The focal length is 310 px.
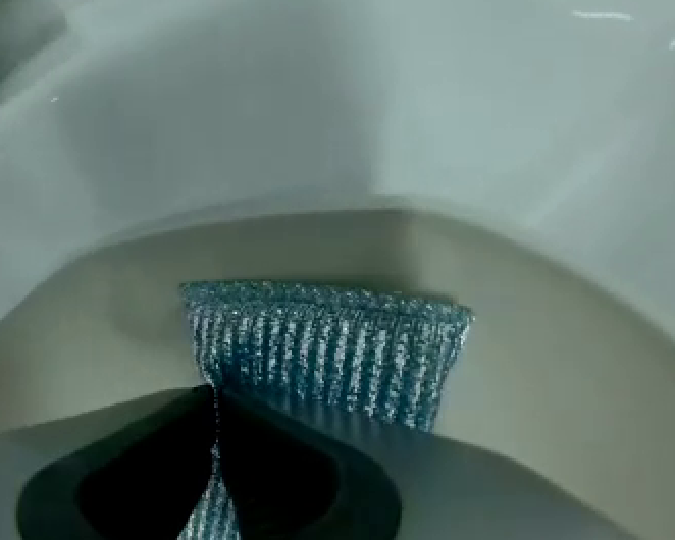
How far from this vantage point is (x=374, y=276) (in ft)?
0.396

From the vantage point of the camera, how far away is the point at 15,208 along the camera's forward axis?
0.222 feet

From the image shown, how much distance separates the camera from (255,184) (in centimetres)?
8.3

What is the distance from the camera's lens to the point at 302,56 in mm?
59

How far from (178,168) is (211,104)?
0.022 m

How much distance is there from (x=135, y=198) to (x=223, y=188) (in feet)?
0.095

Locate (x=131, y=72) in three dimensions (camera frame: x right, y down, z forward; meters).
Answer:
(-0.044, -0.047, 0.051)

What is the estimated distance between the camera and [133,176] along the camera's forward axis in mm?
72

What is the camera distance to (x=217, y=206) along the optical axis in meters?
0.086

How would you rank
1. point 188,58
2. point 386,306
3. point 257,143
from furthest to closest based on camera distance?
point 386,306 > point 257,143 > point 188,58

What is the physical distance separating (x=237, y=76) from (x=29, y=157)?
0.070 m

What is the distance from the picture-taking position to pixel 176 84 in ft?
0.185

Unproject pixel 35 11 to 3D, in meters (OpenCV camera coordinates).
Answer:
(-0.127, -0.123, 0.066)

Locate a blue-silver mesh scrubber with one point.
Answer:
[329,347]

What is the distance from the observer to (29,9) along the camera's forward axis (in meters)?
0.064

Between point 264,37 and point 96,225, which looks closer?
point 264,37

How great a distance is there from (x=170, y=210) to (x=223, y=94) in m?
0.041

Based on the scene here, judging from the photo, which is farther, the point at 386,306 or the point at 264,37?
the point at 386,306
